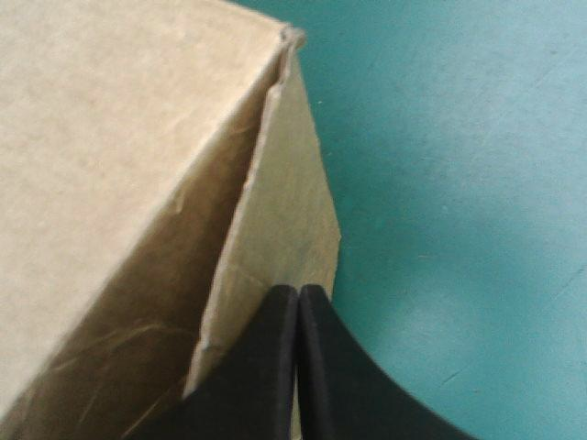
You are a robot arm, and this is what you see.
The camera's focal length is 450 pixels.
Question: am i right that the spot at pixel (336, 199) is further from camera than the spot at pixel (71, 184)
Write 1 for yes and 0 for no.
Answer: 1

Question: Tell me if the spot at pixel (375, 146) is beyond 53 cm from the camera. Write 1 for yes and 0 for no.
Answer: 0

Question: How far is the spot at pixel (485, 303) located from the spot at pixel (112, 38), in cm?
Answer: approx. 21.3 cm

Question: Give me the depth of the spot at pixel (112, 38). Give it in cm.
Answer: approx. 10.1 cm

